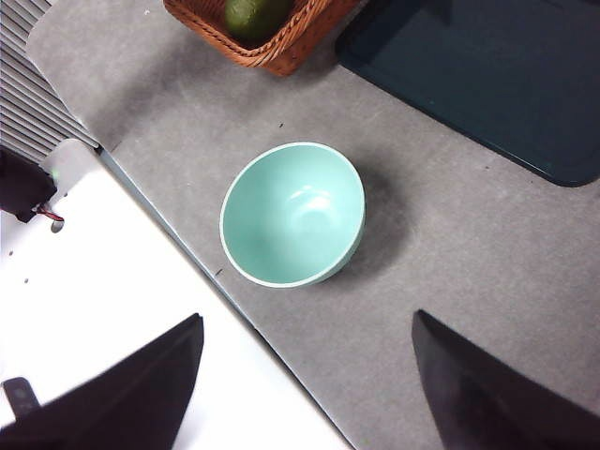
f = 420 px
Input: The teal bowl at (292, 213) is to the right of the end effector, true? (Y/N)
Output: N.
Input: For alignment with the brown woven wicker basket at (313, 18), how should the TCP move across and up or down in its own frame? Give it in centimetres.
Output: It's 0.5 cm to the right and 10.6 cm up.
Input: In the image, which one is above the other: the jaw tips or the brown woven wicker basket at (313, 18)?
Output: In the image, the brown woven wicker basket at (313, 18) is above the jaw tips.
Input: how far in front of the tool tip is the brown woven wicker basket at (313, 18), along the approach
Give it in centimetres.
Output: Around 31.6 cm to go.
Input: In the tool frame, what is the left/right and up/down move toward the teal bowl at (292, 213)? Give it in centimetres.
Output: To line the gripper up with the teal bowl at (292, 213) in its own frame, it should move 1.4 cm to the left and 5.7 cm down.
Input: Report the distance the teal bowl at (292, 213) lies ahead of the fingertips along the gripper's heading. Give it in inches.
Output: Looks like 10.1 in.
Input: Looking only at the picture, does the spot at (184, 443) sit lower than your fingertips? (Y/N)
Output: Y.
